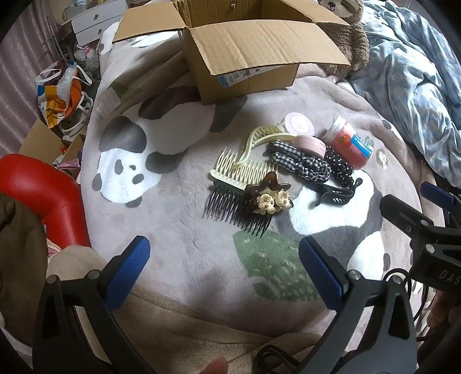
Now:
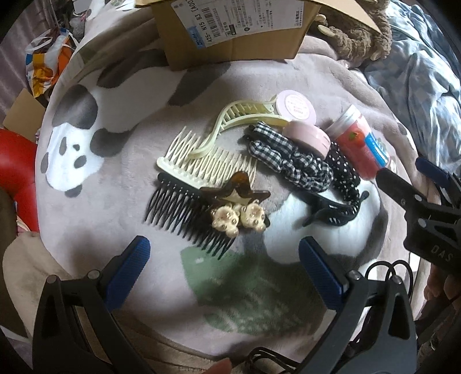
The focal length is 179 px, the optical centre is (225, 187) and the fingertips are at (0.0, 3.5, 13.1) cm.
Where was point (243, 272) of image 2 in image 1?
[279, 245]
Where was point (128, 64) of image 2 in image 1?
[164, 99]
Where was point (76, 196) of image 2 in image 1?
[137, 206]
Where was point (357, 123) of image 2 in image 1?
[344, 129]
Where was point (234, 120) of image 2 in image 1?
[259, 140]
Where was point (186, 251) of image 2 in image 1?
[236, 235]
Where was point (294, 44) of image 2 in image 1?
[291, 74]
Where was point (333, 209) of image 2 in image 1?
[335, 192]
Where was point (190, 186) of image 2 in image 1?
[236, 188]
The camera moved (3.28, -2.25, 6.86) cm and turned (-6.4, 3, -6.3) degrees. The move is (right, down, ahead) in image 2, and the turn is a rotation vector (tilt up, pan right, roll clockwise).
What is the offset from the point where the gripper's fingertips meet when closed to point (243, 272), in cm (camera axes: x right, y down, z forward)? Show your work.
Same point in image 1: (279, 245)
Lens distortion: small
With the camera's turn undone = (279, 245) rotated by (6.4, -3, 6.3) degrees = (262, 228)
Parallax in y = 228 − 272 = -44 px
Pixels from centre = 228 − 187 = 41 px
Depth = (focal length × move down − pixels from centre × move ahead) ÷ parallax = (179 × (-2.25) − 41 × 6.86) ÷ (-44) = (-402.75 − 281.26) ÷ (-44) = -684.01 ÷ (-44) = 15.5 cm
Right of the camera ≈ 1.7 cm
Down from the camera ≈ 8.1 cm
From the fingertips = (right, down, depth) − fingertips = (1.7, 8.1, 15.5) − (0.0, 3.5, 13.1) = (1.7, 4.6, 2.4) cm
If I closed now, would that point be between the fingertips? no
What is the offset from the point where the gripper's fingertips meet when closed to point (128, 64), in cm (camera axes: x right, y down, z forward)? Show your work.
Same point in image 1: (164, 99)
Lens distortion: too large to triangulate
Depth by eye ≈ 16.5 cm
Right of the camera ≈ -12.7 cm
Down from the camera ≈ -16.0 cm
From the fingertips = (right, down, depth) − fingertips = (-12.7, -16.0, 16.5) − (0.0, 3.5, 13.1) = (-12.7, -19.5, 3.4) cm
If I closed now, would that point be between the fingertips? no
